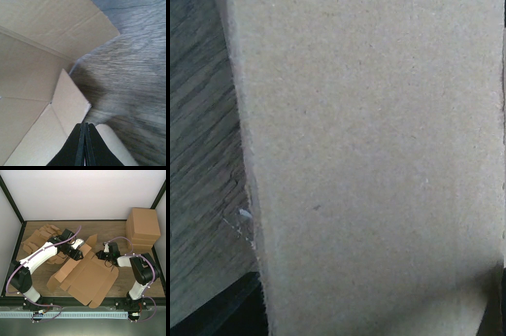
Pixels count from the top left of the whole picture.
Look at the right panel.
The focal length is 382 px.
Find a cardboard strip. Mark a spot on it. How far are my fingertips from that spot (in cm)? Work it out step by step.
Where the fingertips would meet: pixel (388, 293), depth ≈ 9.5 cm
Cardboard strip: pixel (372, 142), depth ≈ 7.7 cm
Ahead = object depth − fingertip depth = 7.7 − 9.5 = -1.8 cm
Right of the fingertips ≈ -0.3 cm
Down from the fingertips ≈ -3.7 cm
Total distance = √(ahead² + right² + down²) = √((-1.8)² + (-0.3)² + (-3.7)²) = 4.1 cm
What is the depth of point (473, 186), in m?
0.086
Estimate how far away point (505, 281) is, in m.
0.090
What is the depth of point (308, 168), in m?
0.074
